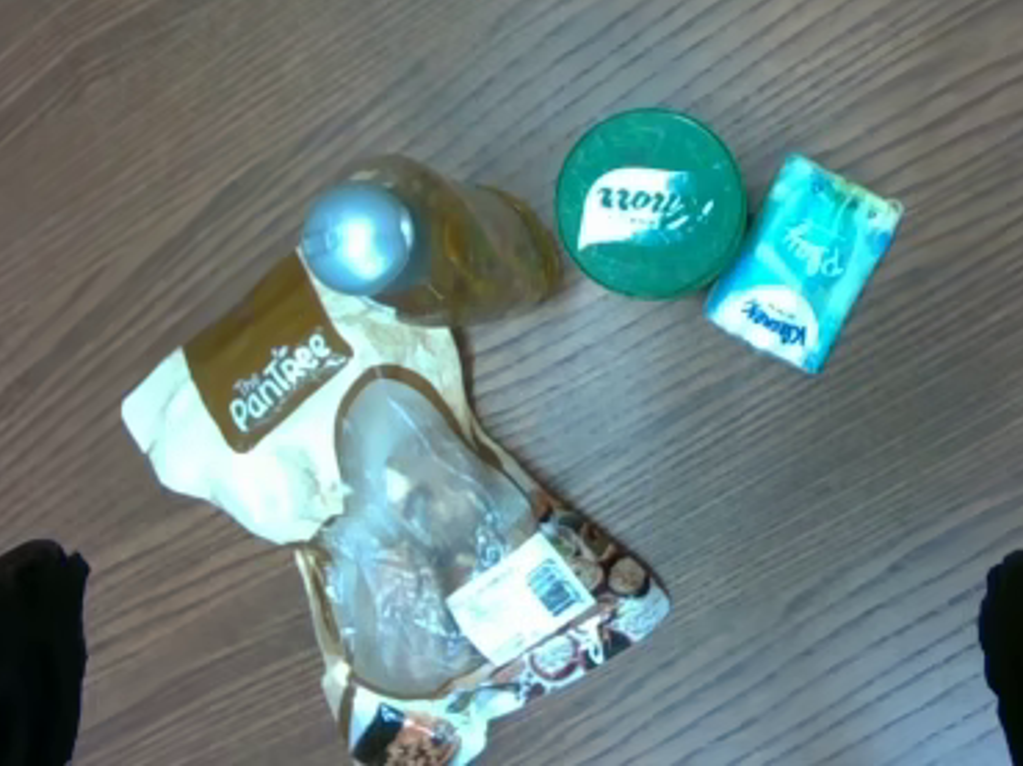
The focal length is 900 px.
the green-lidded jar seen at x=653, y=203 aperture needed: 63 millimetres
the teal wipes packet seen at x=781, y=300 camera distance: 352 millimetres
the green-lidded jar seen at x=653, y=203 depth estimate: 299 millimetres
